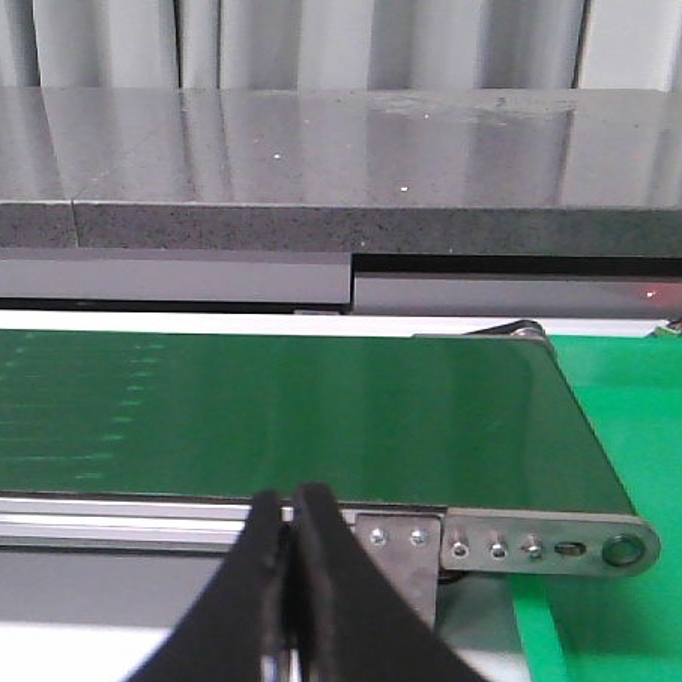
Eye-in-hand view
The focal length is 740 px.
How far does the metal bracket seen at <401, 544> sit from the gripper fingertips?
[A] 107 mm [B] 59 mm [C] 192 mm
C
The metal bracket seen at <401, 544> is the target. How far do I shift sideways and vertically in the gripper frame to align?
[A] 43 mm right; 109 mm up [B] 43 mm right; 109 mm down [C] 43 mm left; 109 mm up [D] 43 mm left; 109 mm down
B
